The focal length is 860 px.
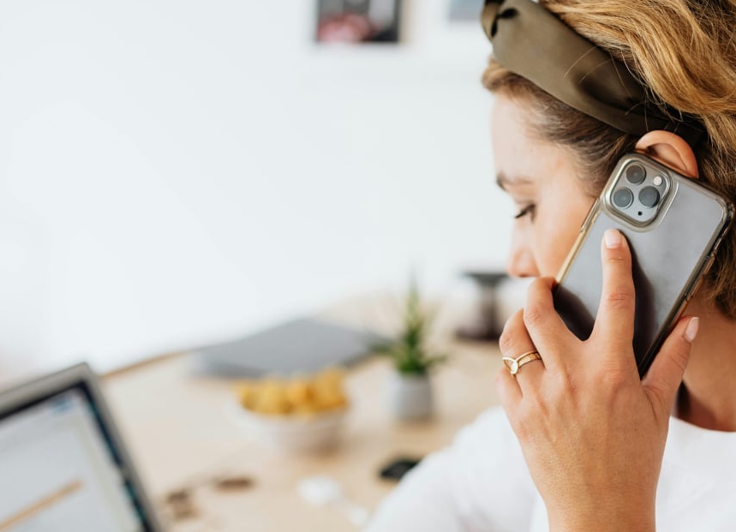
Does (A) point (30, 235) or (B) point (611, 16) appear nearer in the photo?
(B) point (611, 16)

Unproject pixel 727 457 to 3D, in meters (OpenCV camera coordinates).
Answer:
(0.32, 0.17, 0.75)

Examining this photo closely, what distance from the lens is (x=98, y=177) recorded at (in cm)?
338

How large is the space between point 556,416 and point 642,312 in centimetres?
12

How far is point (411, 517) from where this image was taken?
1.05 metres

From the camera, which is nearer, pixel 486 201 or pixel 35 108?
pixel 486 201

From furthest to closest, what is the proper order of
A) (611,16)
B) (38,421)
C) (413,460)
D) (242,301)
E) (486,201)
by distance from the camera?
(242,301) → (486,201) → (413,460) → (38,421) → (611,16)

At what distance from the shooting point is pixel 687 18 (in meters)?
0.71

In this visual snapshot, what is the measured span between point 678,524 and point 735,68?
0.41 meters

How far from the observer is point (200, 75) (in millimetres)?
3117

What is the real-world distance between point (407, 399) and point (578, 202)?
804 mm

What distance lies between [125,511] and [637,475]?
25.8 inches

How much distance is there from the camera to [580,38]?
2.50 ft

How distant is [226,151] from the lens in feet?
10.2

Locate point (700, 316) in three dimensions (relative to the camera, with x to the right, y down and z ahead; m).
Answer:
(0.31, 0.05, 0.79)

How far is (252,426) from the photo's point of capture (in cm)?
138

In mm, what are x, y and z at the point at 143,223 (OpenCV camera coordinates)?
(-859, -164, 3334)

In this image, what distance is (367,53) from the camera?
280 cm

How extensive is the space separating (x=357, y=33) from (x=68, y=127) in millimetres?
1300

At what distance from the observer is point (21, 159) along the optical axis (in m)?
3.54

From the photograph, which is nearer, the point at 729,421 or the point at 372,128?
the point at 729,421

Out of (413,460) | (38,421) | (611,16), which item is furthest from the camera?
(413,460)

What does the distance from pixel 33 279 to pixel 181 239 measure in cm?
77
